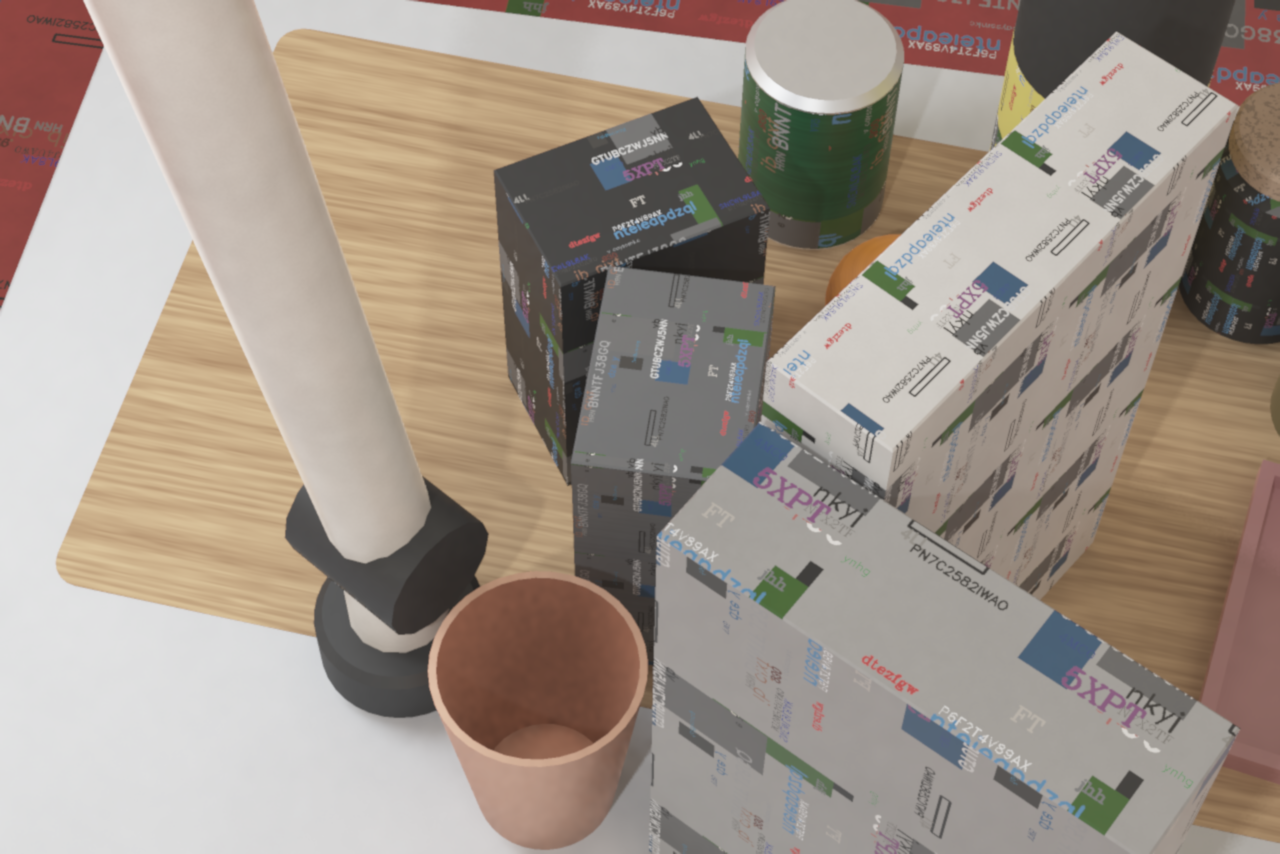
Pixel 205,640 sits 1031 millimetres from the camera.
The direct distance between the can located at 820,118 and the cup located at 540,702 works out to 297 millimetres.
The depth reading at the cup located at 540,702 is 992 millimetres.
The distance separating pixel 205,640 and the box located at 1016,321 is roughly 436 millimetres.
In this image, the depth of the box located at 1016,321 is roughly 758 millimetres.
